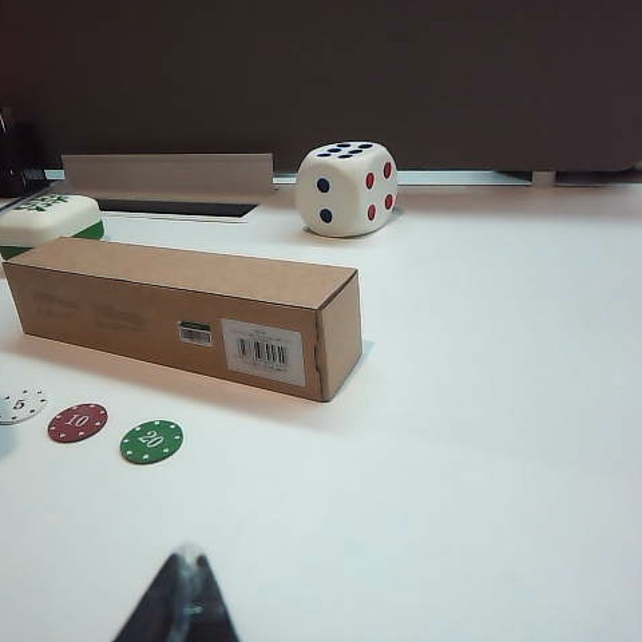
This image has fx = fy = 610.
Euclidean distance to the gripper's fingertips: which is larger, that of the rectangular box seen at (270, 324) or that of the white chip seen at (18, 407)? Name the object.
the white chip
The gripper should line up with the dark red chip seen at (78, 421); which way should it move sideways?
left
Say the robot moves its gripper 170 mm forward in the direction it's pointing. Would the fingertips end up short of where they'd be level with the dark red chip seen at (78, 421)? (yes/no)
yes
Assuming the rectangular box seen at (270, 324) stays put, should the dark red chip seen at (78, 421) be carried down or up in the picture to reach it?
up
